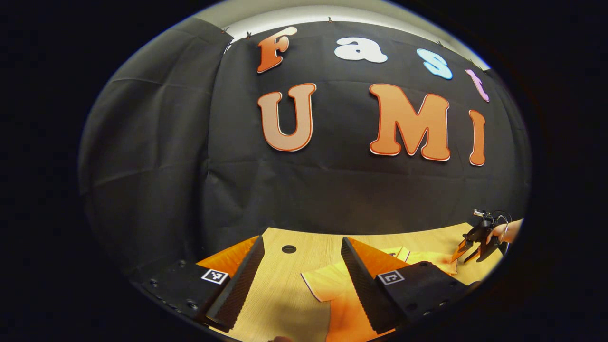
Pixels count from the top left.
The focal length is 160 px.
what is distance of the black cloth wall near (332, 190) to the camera 58.8 centimetres
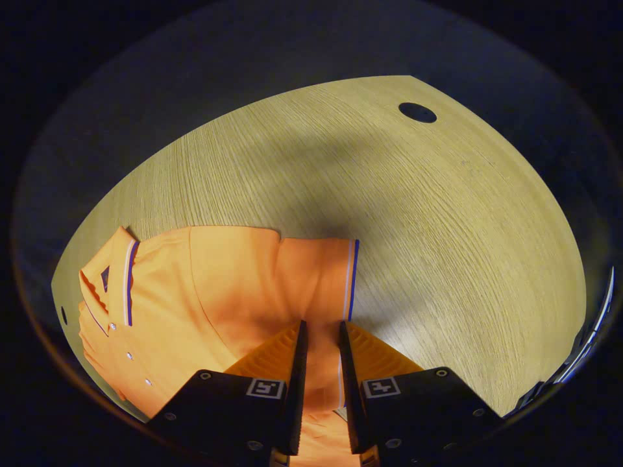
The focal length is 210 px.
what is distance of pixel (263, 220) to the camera 16.6 centimetres
